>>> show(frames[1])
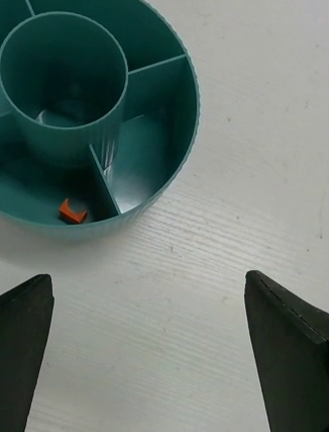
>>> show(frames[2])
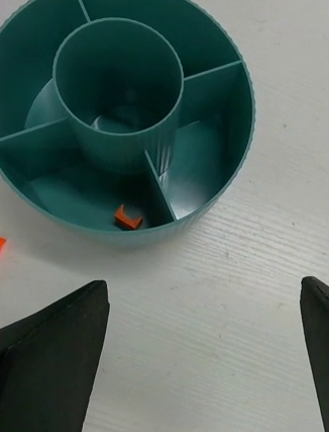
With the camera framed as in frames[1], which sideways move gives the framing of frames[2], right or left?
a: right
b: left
b: left
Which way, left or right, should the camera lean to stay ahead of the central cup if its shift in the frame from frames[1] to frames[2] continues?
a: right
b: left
a: right
